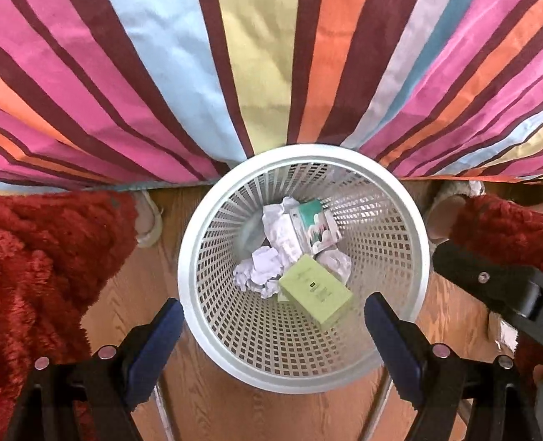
Now find how far the striped bedspread located at column 265, row 60 is from the green box located at column 315, row 293. 27.2 cm
Now find how far the crumpled paper located at column 261, row 270 is from the teal-and-white packet located at column 312, row 229. 9.0 cm
Now find how far the wood floor located at column 261, row 431 is from point column 422, row 240. 55.3 cm
Now find how far point column 252, row 137 is from point column 253, row 125. 1.9 cm
